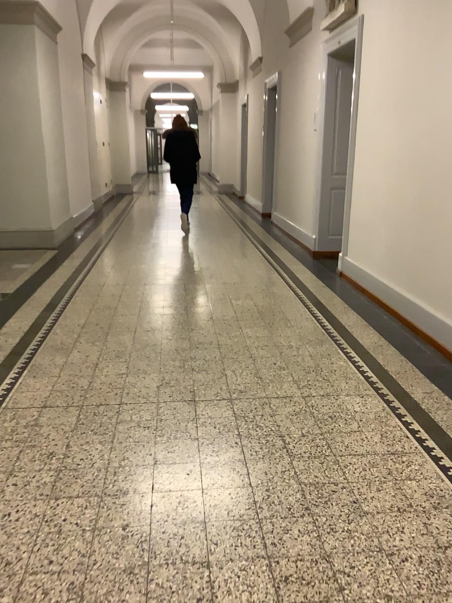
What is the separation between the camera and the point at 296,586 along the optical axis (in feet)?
5.63

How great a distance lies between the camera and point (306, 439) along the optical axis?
8.38 ft

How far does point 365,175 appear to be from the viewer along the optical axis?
484 cm

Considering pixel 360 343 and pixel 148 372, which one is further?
pixel 360 343

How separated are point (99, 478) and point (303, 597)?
3.17 ft

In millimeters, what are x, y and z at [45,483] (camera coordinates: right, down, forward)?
(-731, 736, 2212)

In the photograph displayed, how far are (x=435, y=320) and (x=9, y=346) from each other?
2.86 m

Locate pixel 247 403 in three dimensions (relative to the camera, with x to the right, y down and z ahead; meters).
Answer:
(0.11, 0.54, 2.91)

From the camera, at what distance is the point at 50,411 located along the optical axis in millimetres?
2805

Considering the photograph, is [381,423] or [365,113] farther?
[365,113]

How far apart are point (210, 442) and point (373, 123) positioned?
334 cm

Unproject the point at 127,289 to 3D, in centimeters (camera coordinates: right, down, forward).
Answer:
(-89, -11, 497)

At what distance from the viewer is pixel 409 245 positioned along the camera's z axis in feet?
13.7

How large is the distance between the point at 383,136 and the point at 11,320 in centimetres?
336

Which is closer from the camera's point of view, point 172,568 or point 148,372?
point 172,568

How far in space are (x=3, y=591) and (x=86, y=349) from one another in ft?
6.62

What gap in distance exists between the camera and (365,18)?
15.5 feet

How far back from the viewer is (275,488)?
86.2 inches

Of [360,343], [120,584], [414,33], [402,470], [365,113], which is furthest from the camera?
[365,113]

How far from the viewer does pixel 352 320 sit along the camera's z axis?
4198 millimetres

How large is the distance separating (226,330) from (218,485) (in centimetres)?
186

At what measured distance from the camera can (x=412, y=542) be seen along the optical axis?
1.90 metres

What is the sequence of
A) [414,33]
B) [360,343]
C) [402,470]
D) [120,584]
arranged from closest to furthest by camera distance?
[120,584] < [402,470] < [360,343] < [414,33]
